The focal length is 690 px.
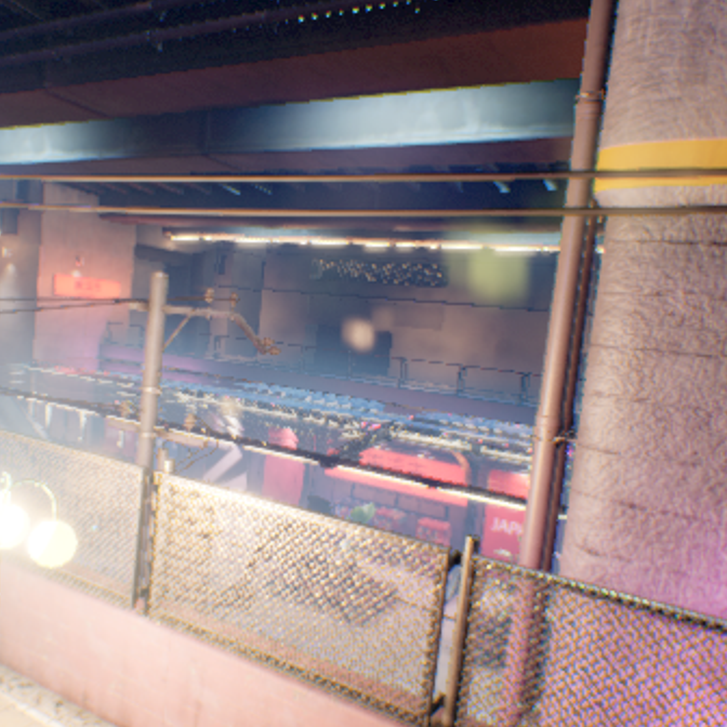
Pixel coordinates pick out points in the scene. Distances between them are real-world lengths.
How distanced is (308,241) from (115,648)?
110ft

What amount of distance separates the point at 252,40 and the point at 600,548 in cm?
1011

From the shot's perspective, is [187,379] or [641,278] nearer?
[641,278]

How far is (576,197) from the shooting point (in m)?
6.01

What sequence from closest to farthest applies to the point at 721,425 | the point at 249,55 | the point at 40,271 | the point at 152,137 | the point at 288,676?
1. the point at 288,676
2. the point at 721,425
3. the point at 249,55
4. the point at 152,137
5. the point at 40,271

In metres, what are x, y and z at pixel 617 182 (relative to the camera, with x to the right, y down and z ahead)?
(1.88, -1.36, 5.51)

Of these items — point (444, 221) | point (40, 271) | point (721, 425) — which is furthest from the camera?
point (40, 271)

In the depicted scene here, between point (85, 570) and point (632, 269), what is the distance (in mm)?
5381

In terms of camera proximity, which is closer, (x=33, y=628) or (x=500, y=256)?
(x=33, y=628)

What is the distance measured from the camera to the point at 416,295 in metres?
51.2

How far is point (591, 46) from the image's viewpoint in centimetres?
596

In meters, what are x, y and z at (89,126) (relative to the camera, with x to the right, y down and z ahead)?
(-8.60, -7.38, 20.90)

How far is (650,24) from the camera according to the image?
540 centimetres

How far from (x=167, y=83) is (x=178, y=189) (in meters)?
20.9

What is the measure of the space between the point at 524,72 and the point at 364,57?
2571 millimetres

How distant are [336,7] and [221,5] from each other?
2620 millimetres

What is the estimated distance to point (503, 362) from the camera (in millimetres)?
48604

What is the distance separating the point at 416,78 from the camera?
12113 mm

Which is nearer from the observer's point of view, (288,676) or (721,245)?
(288,676)

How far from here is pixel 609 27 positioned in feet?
19.5

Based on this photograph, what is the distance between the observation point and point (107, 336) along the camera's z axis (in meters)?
37.3

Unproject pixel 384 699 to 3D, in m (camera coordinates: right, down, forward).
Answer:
(0.11, 2.18, 4.49)

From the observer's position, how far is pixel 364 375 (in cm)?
5098
